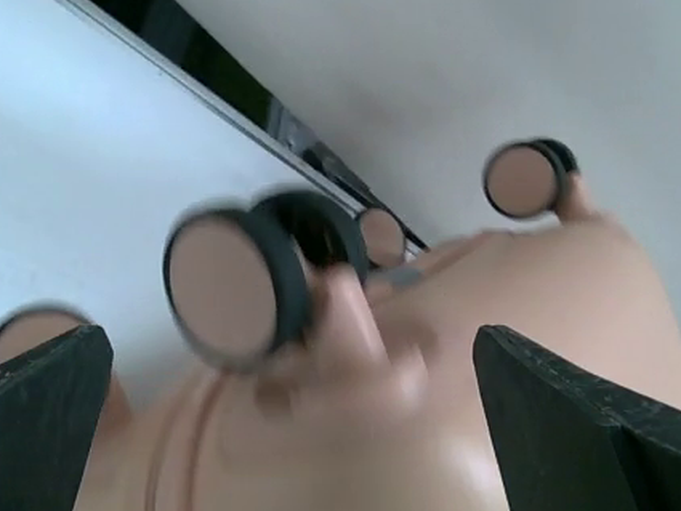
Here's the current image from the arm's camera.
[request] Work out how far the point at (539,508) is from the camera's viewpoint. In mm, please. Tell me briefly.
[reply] The distance between the lens and the point at (539,508) is 112mm.
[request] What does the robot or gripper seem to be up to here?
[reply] Possibly reaching for a wheeled pink suitcase
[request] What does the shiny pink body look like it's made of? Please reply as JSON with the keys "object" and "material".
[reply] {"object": "shiny pink body", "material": "hard plastic"}
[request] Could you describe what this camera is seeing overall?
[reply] A glossy pink object, which looks like a suitcase, is seen from its wheeled end, with pink-faced, black-rimmed wheels sticking up. Two dark gripper fingers reach in from the lower left and lower right corners. Behind it are plain pale surfaces with a dark diagonal strip between them, and the picture is somewhat blurry.
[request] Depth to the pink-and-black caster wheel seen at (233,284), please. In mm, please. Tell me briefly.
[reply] In camera coordinates, the pink-and-black caster wheel seen at (233,284) has a depth of 170mm.
